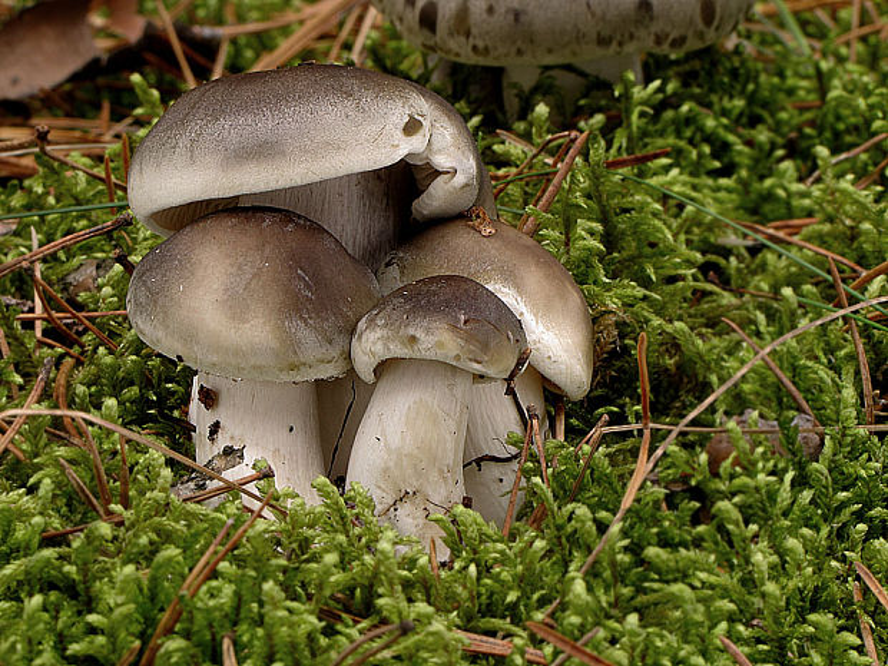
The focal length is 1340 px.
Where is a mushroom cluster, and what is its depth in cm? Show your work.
Position in the image: (321, 301)
Edge pixels: (179, 99), (510, 481)
Apparent span = sqrt((510 - 179)^2 + (481 - 99)^2) = 505 px
Real span ≈ 10.7 cm
Distance = focal length * real span / apparent span = 1340 * 10.7 / 505 = 28.4 cm
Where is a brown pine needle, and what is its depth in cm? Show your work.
Position in the image: (857, 348)
Edge pixels: (831, 259), (874, 423)
Apparent span = sqrt((874 - 831)^2 + (423 - 259)^2) = 170 px
Real span ≈ 4.2 cm
Distance = focal length * real span / apparent span = 1340 * 4.2 / 170 = 33.1 cm
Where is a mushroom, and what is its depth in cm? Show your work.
Position in the image: (314, 168)
Edge pixels: (145, 139), (494, 205)
Apparent span = sqrt((494 - 145)^2 + (205 - 139)^2) = 355 px
Real span ≈ 7.4 cm
Distance = focal length * real span / apparent span = 1340 * 7.4 / 355 = 27.9 cm
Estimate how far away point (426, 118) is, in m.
0.284
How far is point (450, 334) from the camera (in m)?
0.268
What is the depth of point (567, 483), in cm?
29.5
